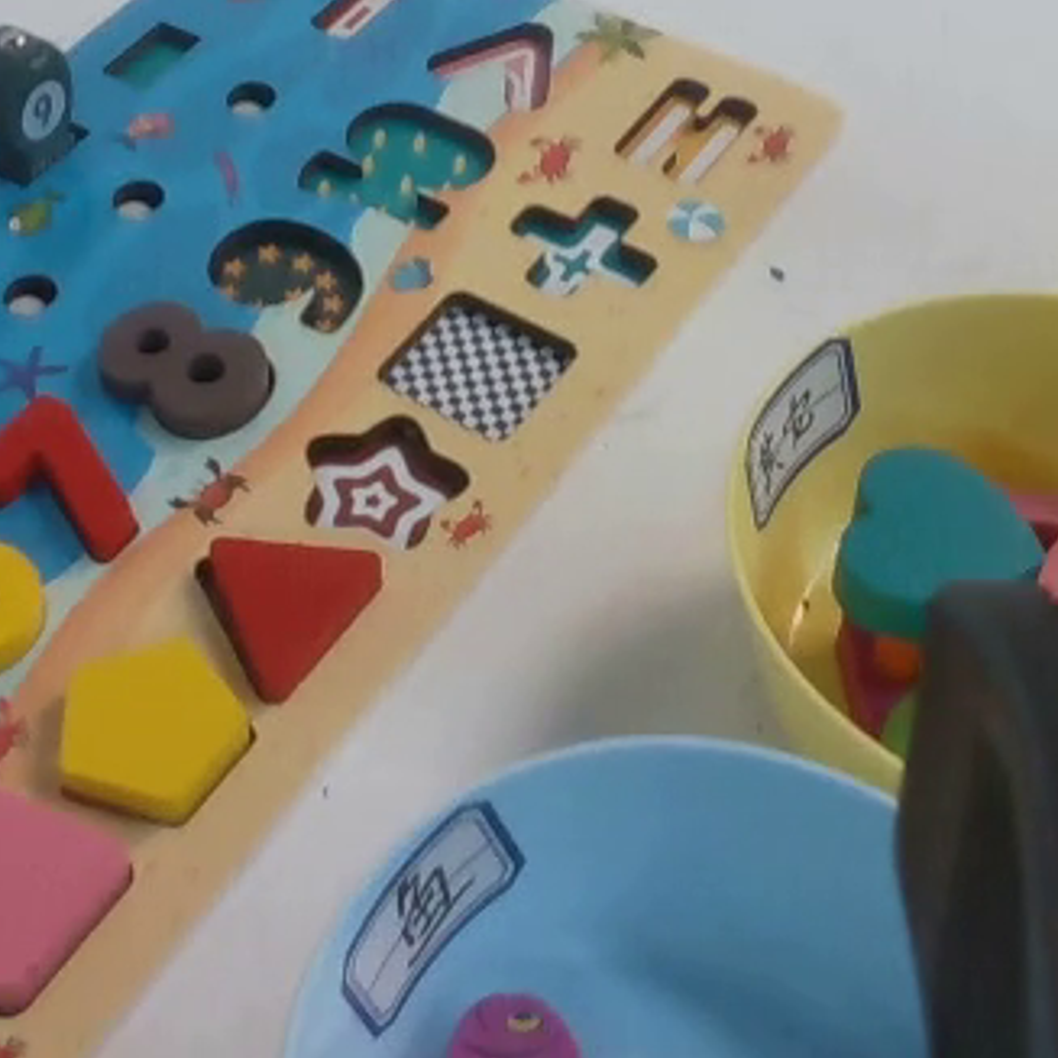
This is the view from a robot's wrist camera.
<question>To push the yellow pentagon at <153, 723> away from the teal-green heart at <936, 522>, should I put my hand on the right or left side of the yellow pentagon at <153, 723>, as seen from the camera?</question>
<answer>Right</answer>
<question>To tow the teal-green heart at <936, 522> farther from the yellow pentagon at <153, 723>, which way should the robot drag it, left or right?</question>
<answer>Right</answer>
